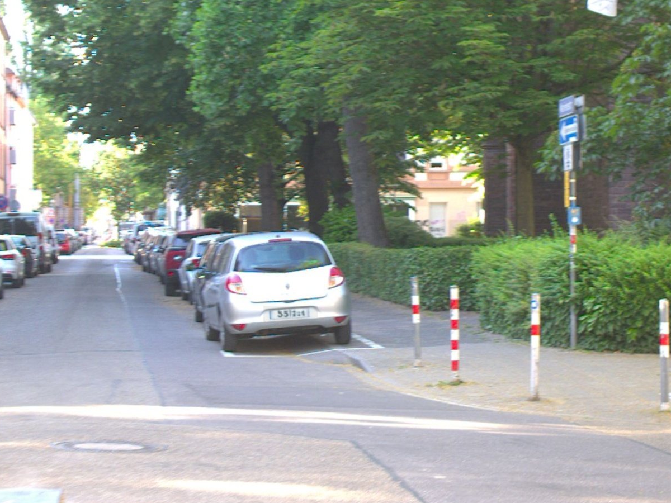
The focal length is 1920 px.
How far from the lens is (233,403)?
16.4 m

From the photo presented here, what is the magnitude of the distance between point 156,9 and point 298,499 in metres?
41.9

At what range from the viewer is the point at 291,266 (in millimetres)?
24258

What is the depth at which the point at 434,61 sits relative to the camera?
105 feet

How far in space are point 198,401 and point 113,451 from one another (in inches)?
174

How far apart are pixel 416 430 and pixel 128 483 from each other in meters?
4.16

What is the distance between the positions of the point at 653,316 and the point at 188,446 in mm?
9650

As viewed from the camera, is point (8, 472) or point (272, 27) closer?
point (8, 472)

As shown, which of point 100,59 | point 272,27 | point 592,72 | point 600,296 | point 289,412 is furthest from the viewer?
point 100,59

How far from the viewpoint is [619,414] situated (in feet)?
54.8

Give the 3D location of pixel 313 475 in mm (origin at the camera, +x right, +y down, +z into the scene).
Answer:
(-130, 1303, 11221)

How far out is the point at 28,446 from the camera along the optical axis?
12.4 meters

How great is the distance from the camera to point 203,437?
43.0 feet

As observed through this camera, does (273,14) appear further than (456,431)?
Yes

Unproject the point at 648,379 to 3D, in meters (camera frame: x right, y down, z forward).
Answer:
(3.11, 1.26, 19.13)

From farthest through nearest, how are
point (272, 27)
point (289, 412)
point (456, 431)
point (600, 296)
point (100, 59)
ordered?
1. point (100, 59)
2. point (272, 27)
3. point (600, 296)
4. point (289, 412)
5. point (456, 431)

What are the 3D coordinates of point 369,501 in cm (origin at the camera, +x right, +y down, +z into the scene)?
(18, 132, 1022)

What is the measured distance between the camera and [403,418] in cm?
1543

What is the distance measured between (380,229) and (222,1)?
8571 mm

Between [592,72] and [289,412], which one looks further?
[592,72]

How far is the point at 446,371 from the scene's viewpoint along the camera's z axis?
67.3 feet

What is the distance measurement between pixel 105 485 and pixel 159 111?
2093 inches

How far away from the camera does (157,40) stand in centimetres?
5265
